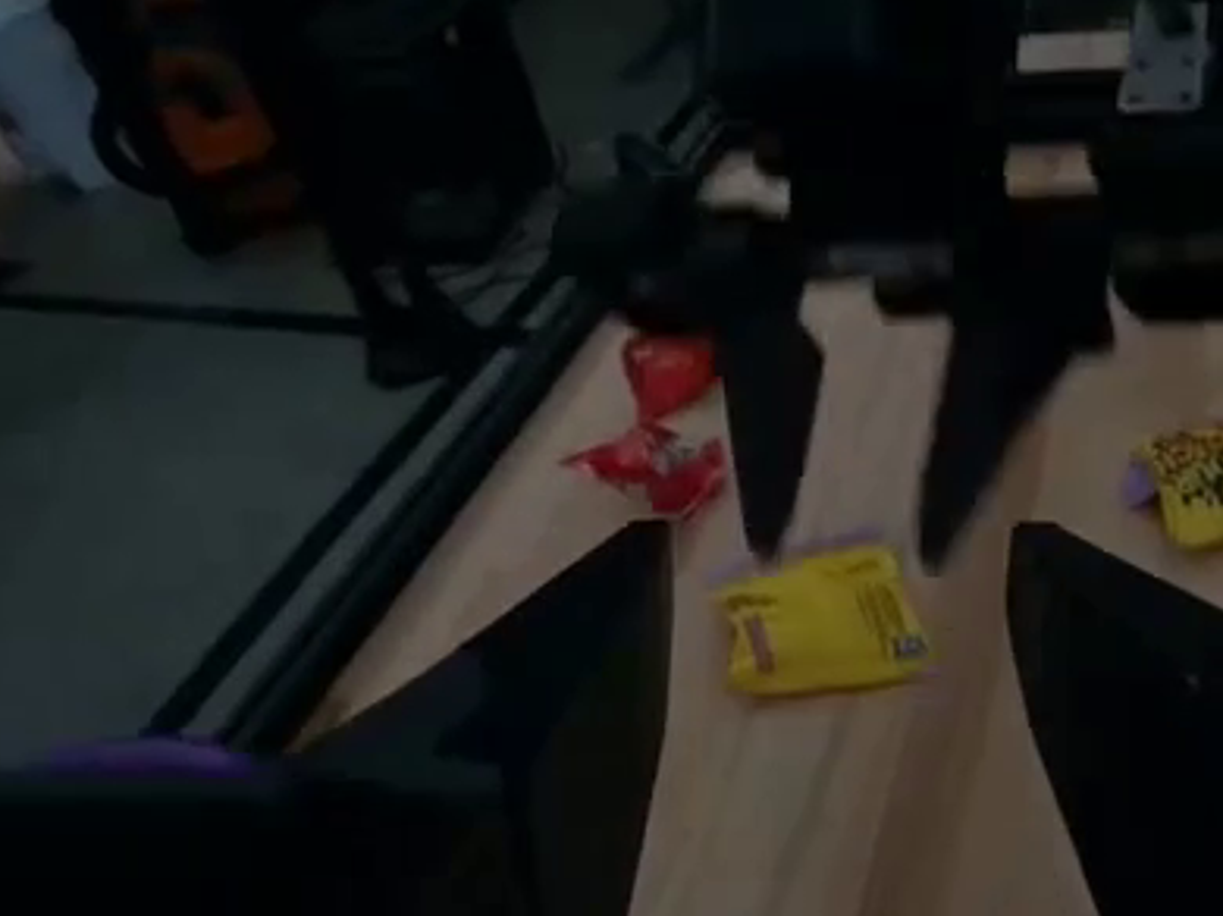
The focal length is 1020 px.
How wide does the hand have to open to take the yellow packet? Answer: I'd put it at 2.9 inches.
What's the distance from my viewpoint to the yellow packet? Answer: Depth: 15.9 inches.
